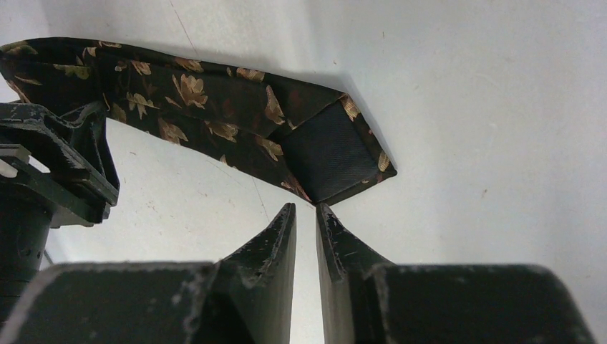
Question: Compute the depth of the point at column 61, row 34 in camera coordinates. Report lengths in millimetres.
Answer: Around 263 millimetres.

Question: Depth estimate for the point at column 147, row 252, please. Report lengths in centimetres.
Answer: Around 33.3 centimetres.

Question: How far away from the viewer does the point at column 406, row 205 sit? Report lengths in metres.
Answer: Around 0.195 metres.

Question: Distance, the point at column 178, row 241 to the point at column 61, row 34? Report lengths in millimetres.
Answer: Around 210 millimetres.

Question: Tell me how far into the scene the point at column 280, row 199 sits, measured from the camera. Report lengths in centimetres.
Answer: Around 23.3 centimetres.

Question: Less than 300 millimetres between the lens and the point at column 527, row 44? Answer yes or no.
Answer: Yes.

